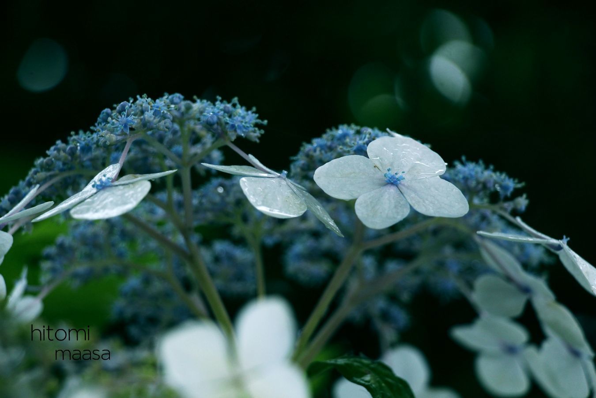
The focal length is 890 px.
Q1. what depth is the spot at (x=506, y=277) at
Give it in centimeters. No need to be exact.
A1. 26 cm.

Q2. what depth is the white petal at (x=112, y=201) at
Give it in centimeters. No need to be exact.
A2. 19 cm.

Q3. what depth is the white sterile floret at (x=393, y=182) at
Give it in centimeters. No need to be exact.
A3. 21 cm.

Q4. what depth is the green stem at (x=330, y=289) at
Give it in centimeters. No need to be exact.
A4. 25 cm.

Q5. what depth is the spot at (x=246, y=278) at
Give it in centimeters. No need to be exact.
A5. 32 cm.

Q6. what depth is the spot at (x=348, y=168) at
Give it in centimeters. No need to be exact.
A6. 21 cm.

